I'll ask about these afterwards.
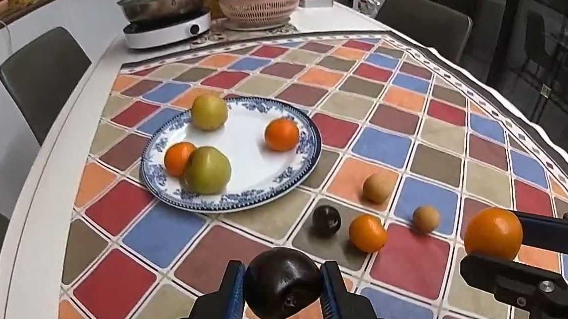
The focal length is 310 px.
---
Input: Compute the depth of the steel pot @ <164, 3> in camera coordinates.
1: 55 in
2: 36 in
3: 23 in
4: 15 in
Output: 3
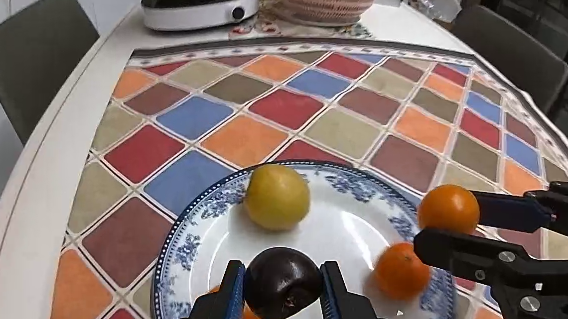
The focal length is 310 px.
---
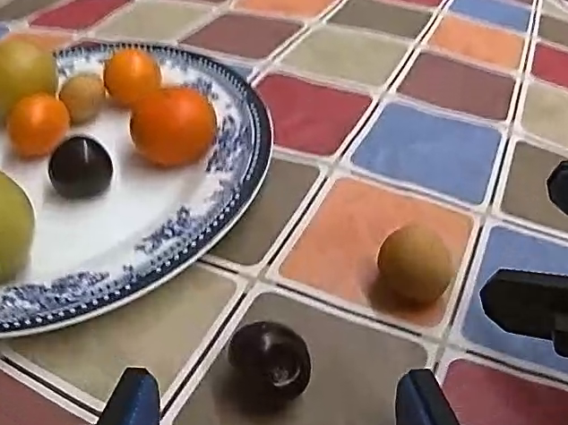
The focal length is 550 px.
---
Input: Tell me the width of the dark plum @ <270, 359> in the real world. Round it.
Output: 1 in
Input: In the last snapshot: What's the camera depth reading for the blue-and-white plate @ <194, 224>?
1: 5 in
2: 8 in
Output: 2
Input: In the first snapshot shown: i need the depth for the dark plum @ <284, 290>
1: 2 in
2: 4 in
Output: 2
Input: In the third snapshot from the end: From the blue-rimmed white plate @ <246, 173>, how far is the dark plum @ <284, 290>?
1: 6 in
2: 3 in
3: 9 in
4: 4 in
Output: 3
